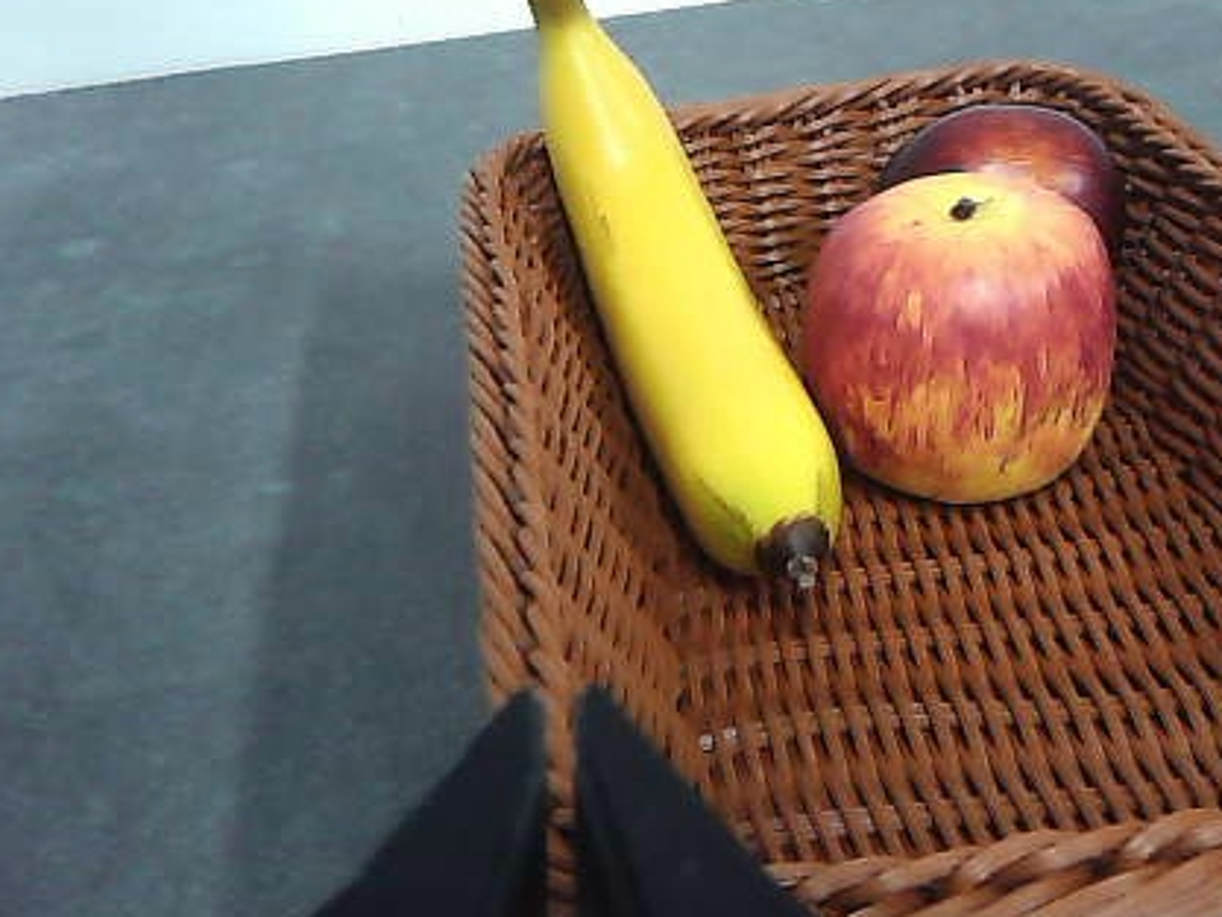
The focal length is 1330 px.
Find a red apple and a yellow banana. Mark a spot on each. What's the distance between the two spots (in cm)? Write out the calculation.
Red apple: pixel (959, 332), depth: about 28.2 cm
Yellow banana: pixel (737, 437), depth: about 28.0 cm
Offset in the image plane: about 5.2 cm
Depth offset = 28.2 - 28.0 = 0.2 cm
Total distance = sqrt(offset in the image plane^2 + depth offset^2) = sqrt(5.2^2 + 0.2^2) = 5.2 cm
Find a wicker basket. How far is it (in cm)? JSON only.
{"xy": [1141, 713], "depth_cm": 26.0}
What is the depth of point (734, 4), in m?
0.710
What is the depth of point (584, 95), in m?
0.361
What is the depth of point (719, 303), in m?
0.321
